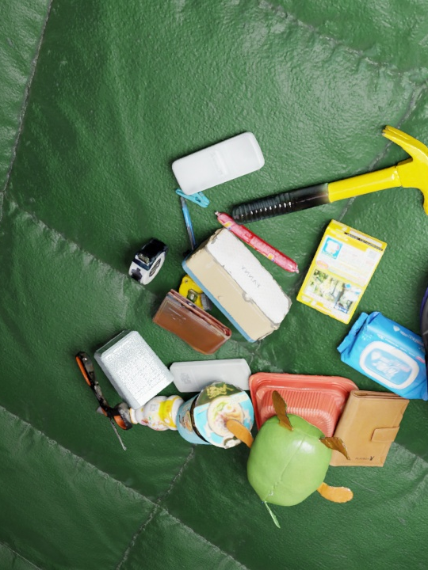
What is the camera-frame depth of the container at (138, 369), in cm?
126.5
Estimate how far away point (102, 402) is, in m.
1.323
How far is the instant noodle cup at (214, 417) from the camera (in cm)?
125.2
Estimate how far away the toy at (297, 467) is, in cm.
113.9
